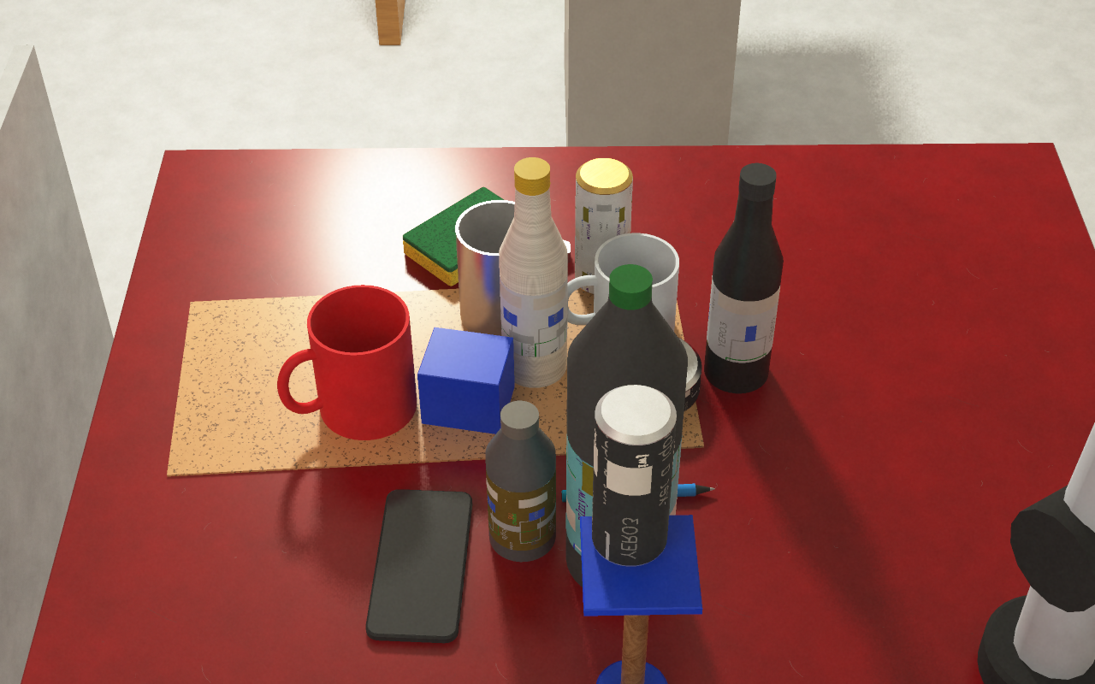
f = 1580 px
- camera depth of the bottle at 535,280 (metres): 1.4
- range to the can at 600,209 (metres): 1.5
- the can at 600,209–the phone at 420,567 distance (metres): 0.4
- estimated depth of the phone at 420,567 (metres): 1.3
